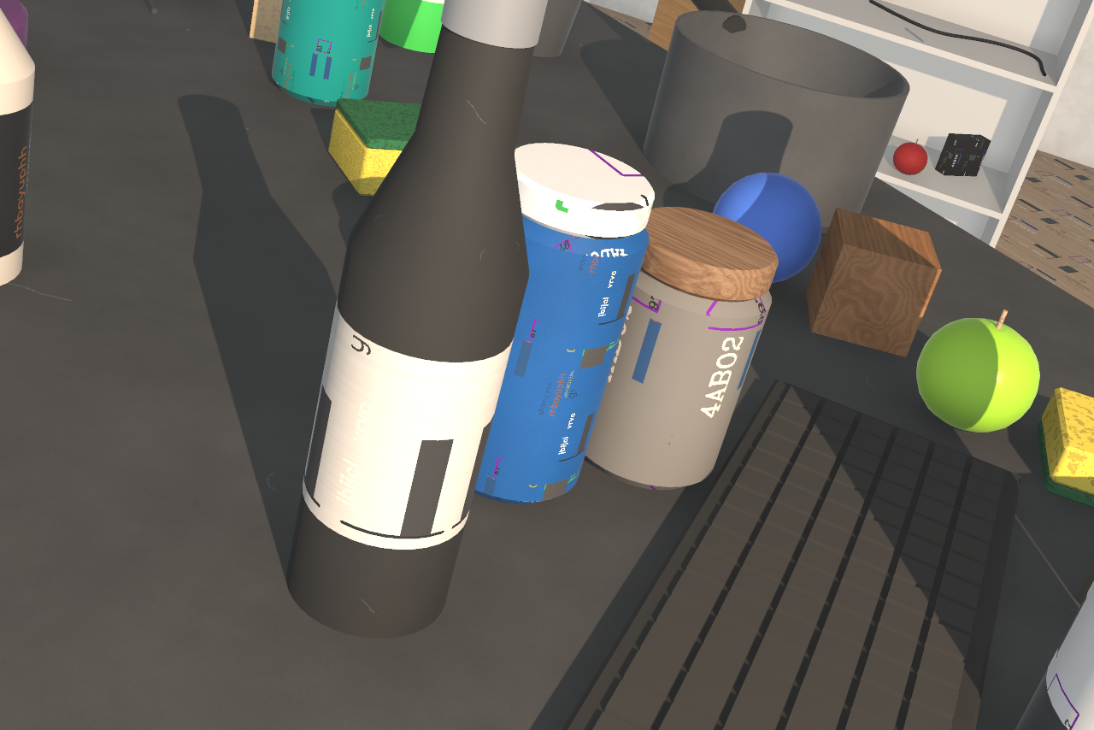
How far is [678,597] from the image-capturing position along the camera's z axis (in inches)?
21.13

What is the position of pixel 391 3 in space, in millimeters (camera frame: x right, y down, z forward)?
(-121, -281, 1096)

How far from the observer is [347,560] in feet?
1.588

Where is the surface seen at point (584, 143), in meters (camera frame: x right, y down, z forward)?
(0.027, -0.159, 1.009)

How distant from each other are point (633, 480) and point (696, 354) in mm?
68

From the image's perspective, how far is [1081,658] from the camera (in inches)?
18.88

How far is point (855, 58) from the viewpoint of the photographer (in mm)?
1046

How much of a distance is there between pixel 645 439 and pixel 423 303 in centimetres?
19.9

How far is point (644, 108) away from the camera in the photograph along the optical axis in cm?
111.4

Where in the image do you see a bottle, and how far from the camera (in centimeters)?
[420, 341], 44.2 centimeters

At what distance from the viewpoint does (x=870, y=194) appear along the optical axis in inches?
41.80

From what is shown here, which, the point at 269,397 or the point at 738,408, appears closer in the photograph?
the point at 269,397

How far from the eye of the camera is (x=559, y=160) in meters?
0.555

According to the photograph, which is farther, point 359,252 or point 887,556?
point 887,556

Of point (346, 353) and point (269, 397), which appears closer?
point (346, 353)

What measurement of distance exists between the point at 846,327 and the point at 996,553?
21.9 centimetres

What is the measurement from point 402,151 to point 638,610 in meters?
0.197

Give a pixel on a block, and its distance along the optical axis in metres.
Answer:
(872,282), 0.799 metres

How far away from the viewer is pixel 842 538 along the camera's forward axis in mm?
598
